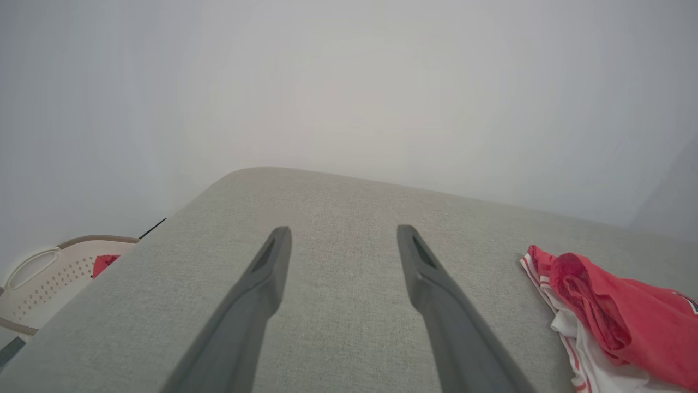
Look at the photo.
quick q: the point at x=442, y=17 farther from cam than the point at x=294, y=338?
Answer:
Yes.
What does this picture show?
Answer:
Two gripper fingers reach over a grey surface with red and white cloth on the right and a light-colored basket holding something red on the left.
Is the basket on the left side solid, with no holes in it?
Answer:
No, the basket on the left has small holes in its side.
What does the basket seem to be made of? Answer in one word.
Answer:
Plastic
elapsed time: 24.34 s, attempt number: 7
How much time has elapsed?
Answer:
The elapsed time is 24.34 s.
